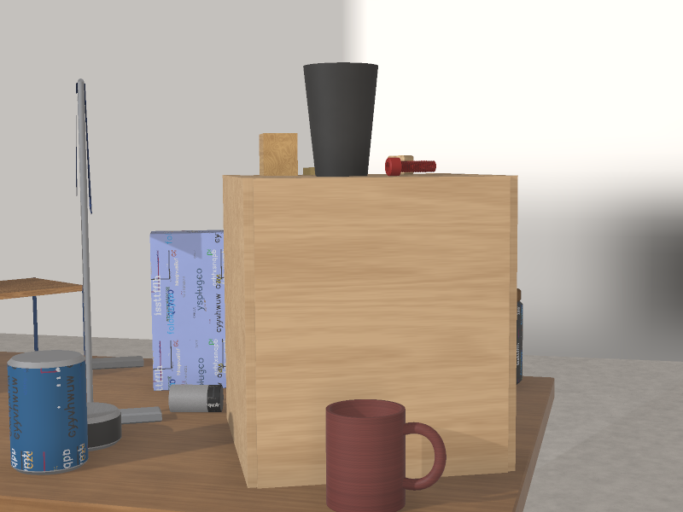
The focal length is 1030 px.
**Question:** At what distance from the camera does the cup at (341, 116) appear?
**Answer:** roughly 100.4 cm

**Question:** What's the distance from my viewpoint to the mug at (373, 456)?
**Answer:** roughly 86.3 cm

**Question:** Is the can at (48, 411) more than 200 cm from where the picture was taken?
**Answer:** no

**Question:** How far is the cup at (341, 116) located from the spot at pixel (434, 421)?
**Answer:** roughly 30.8 cm

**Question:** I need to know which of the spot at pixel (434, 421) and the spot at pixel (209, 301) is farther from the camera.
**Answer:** the spot at pixel (209, 301)

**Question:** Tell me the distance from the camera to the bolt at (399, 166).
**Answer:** roughly 101.5 cm

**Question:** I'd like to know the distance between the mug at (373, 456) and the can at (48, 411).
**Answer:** roughly 32.9 cm

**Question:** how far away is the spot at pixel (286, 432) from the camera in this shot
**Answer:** roughly 94.4 cm

